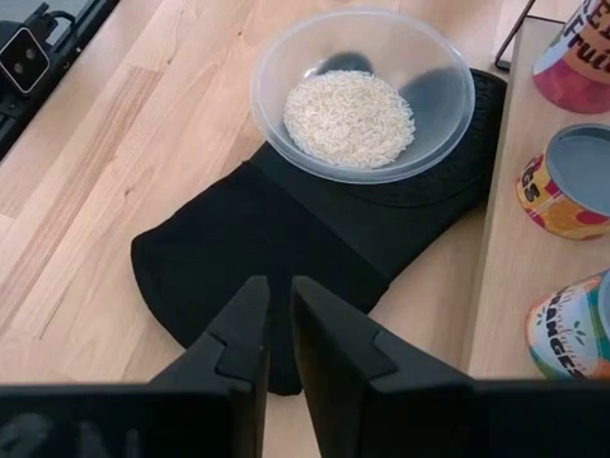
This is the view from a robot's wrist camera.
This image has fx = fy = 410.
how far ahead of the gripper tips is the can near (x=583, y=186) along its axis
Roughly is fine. 14 centimeters
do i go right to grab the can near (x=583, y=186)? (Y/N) Y
